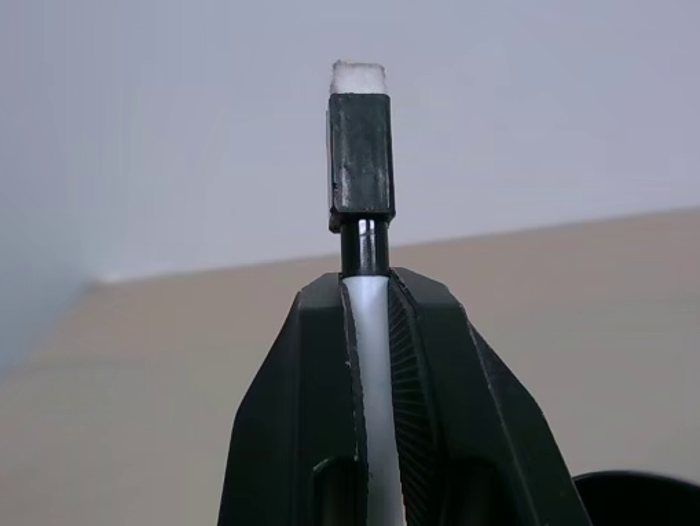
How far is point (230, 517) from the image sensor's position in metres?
0.056

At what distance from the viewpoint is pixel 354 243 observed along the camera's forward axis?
0.103 m

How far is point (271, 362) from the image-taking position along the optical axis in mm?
71

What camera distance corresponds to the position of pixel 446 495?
0.062 m

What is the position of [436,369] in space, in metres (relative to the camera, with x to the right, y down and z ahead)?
(0.010, 0.013, 0.067)

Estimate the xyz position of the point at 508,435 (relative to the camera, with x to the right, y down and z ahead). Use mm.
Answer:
(18, 19, 62)

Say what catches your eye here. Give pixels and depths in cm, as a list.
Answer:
- black-capped marker (361, 159): 10.6 cm

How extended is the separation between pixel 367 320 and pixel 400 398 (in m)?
0.020

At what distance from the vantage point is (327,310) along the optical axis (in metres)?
0.078

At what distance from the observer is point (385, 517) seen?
8.0 centimetres

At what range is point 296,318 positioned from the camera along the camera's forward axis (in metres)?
0.077

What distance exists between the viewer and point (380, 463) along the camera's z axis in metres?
0.083
